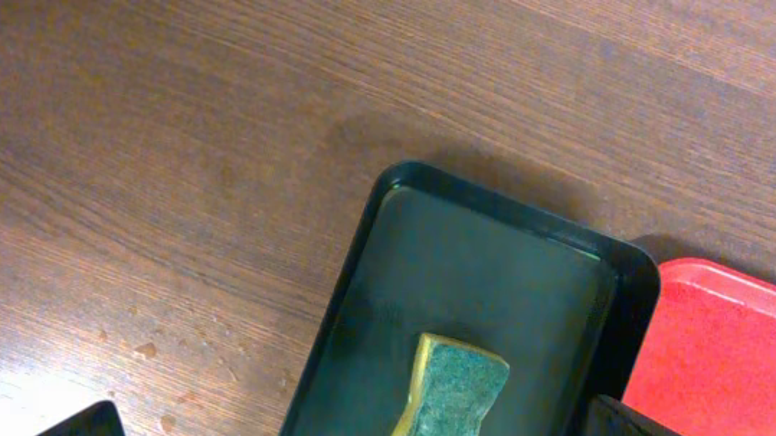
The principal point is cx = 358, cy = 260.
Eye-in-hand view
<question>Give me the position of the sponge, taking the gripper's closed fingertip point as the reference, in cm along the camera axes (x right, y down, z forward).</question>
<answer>[6.6, 4.2, 20.0]</answer>
